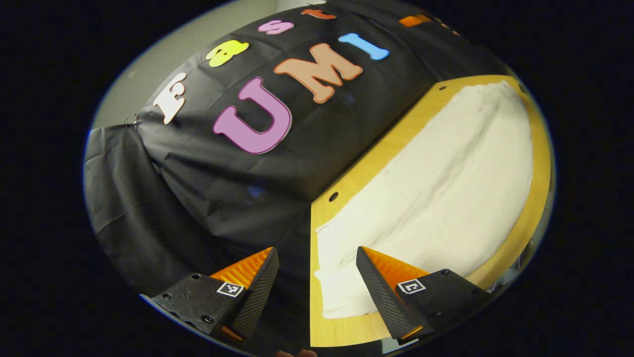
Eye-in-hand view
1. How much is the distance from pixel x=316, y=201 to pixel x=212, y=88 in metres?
My estimate is 0.766 metres.
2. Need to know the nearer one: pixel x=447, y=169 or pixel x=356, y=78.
Pixel x=447, y=169 is closest.
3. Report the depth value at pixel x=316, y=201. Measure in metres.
0.738 metres from the camera.
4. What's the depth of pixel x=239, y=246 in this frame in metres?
Looks like 0.620 metres.
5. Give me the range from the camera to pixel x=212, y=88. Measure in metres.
0.452 metres, roughly.
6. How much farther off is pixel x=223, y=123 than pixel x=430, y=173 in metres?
My estimate is 0.209 metres.
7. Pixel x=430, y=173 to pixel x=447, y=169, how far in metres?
The distance is about 0.048 metres.
